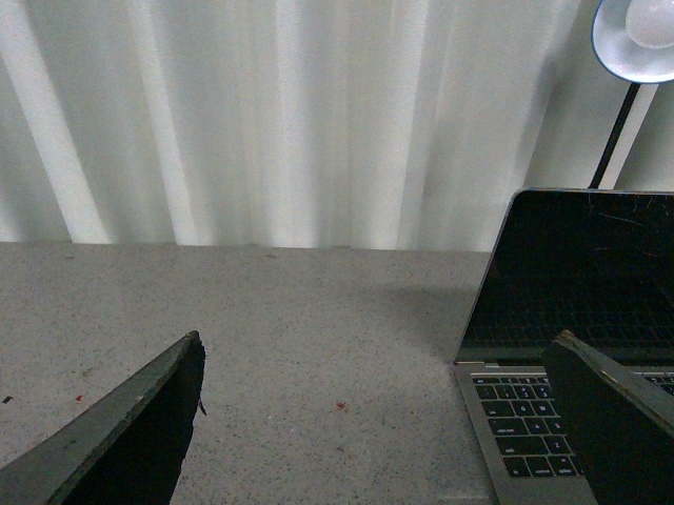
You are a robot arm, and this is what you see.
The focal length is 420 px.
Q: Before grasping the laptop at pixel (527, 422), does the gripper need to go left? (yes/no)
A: No
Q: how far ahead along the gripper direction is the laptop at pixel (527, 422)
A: 17.4 centimetres.
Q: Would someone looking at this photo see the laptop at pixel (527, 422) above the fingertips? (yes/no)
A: No.
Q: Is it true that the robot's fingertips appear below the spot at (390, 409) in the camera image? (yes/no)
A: No.
